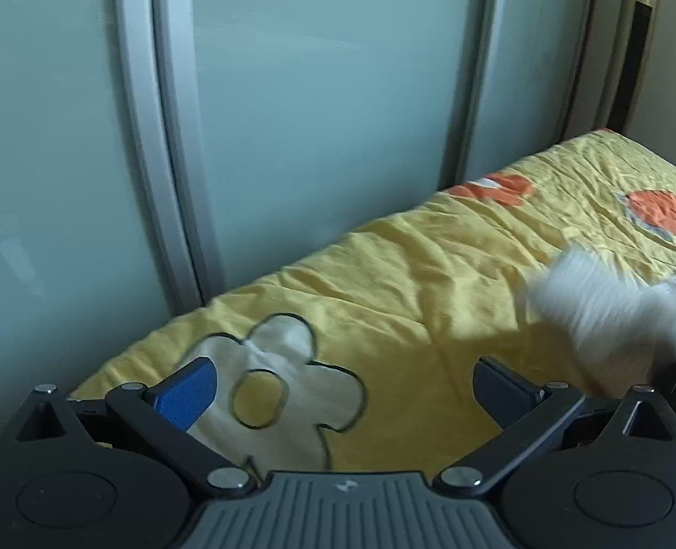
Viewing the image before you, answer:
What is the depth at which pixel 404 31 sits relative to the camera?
0.631m

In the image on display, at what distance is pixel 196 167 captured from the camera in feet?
1.639

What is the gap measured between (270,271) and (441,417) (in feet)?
1.931

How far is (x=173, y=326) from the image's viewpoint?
0.748ft

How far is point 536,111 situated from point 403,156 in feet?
2.151

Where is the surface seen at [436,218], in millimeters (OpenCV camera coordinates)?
(81, -46, 316)

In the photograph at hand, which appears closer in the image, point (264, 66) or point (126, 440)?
point (126, 440)

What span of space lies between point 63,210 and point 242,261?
331mm

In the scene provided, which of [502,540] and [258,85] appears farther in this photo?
[258,85]

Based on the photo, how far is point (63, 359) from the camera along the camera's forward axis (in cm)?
50.5

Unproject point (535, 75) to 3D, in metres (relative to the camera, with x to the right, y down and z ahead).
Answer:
(0.611, -0.614, 1.011)

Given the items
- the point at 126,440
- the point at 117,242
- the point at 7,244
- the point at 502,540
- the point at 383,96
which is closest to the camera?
the point at 502,540

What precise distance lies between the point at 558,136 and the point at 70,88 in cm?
167.1

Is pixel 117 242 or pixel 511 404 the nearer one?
pixel 511 404

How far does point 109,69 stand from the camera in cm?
34.8

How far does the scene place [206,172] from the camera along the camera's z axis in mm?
534

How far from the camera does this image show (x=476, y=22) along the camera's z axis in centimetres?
73.3

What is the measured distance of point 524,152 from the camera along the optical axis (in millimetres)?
1235

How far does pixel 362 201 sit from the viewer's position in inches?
32.65

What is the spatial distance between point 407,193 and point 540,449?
90.2 centimetres

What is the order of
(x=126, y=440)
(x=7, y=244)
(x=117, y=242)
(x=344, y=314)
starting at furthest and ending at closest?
(x=117, y=242) > (x=7, y=244) > (x=344, y=314) > (x=126, y=440)

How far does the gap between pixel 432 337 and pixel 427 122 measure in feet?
2.372

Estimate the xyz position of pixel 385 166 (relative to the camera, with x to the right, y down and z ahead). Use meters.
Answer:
(0.101, -0.229, 0.819)
